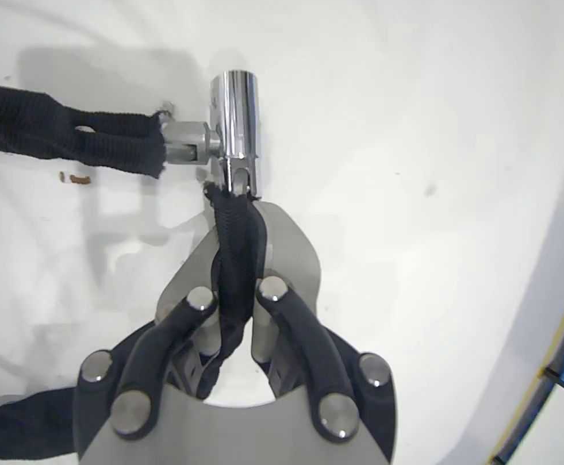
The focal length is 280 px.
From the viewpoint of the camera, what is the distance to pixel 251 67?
12.0cm

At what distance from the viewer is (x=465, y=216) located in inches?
9.07

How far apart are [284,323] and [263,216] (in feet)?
0.117

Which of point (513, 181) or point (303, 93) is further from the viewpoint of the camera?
point (513, 181)

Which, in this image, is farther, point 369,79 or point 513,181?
point 513,181

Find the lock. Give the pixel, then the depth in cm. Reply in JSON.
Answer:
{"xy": [235, 127], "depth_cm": 9.9}

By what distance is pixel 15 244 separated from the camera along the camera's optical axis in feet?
0.339

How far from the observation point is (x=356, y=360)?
0.077 meters

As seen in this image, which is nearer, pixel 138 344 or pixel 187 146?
pixel 138 344

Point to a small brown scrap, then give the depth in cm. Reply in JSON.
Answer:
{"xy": [74, 179], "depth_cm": 10.5}

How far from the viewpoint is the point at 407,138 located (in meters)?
0.175

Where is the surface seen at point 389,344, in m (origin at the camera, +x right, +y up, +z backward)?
(0.093, -0.099, -0.255)

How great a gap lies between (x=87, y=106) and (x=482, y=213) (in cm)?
28.0

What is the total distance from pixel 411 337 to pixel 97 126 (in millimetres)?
289

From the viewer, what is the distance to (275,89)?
12.9 cm

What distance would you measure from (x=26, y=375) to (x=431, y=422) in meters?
0.444

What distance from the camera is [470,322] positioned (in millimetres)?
303

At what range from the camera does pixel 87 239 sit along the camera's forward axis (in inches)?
4.57

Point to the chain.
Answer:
[31, 123]

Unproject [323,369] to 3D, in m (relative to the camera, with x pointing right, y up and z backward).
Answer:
(0.009, -0.032, -0.066)
